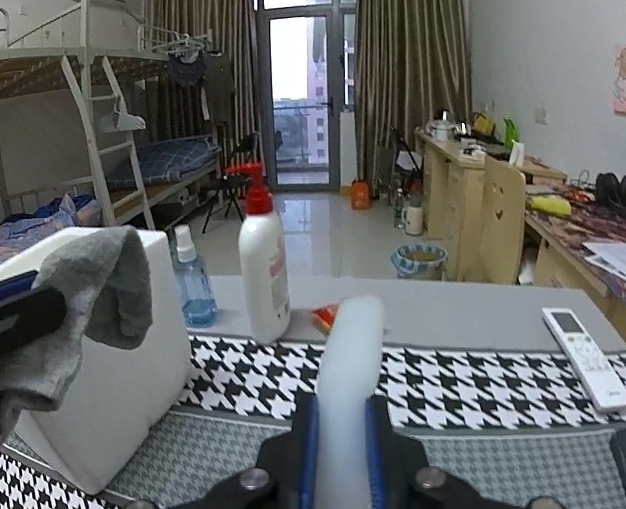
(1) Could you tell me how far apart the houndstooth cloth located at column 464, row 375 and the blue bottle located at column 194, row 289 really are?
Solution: I'd say 32.9 centimeters.
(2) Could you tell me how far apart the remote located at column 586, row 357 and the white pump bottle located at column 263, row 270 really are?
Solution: I'd say 36.8 centimeters.
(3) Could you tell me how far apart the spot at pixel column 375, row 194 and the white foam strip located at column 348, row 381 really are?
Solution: I'd say 364.3 centimeters.
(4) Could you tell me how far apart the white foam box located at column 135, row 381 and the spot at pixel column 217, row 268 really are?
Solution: I'd say 219.0 centimeters.
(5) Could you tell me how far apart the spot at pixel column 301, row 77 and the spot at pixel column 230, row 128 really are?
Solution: I'd say 89.5 centimeters.
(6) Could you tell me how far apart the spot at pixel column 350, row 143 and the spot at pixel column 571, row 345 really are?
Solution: I'd say 368.2 centimeters.
